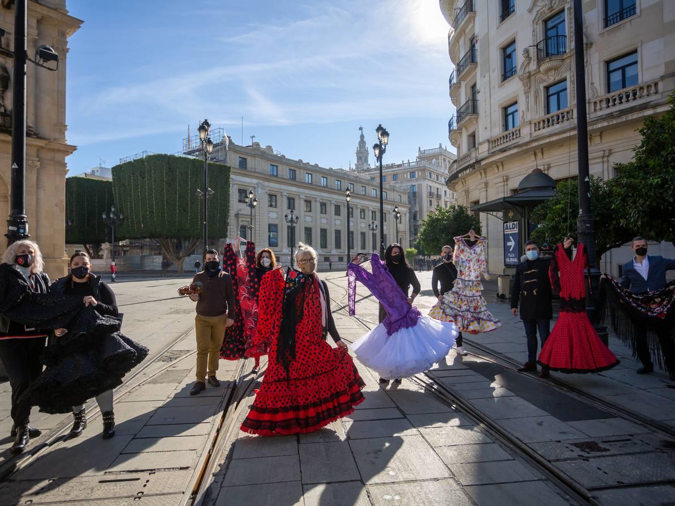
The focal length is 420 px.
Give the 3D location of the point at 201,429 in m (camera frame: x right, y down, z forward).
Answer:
(-1.33, 1.74, 4.13)

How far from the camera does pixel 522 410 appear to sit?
4.55 m

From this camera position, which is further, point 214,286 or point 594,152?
point 594,152

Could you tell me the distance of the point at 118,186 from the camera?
43.5 m

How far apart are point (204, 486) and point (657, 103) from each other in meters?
19.3

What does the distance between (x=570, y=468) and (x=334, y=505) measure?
190 centimetres

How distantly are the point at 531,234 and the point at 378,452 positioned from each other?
1210cm

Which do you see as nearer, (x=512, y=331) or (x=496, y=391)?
(x=496, y=391)

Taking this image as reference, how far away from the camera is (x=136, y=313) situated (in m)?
13.4

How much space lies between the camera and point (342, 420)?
4.40 m

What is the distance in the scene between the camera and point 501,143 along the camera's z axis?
75.2ft

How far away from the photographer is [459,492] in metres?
2.98

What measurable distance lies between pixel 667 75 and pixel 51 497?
69.1 ft

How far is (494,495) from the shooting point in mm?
2920

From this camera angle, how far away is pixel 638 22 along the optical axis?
1687cm

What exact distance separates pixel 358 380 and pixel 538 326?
10.9 ft

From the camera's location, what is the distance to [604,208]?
1192 centimetres

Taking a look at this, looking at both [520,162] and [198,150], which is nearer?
[520,162]

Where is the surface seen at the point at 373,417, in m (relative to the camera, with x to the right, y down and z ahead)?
(0.39, 1.76, 4.47)

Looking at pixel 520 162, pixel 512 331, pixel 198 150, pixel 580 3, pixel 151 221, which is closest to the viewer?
pixel 580 3

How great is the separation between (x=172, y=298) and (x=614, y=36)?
22.2 meters

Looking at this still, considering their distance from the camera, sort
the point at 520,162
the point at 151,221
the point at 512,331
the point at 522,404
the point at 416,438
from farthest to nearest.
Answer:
the point at 151,221
the point at 520,162
the point at 512,331
the point at 522,404
the point at 416,438

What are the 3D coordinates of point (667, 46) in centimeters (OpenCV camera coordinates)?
(1275, -798, 1592)
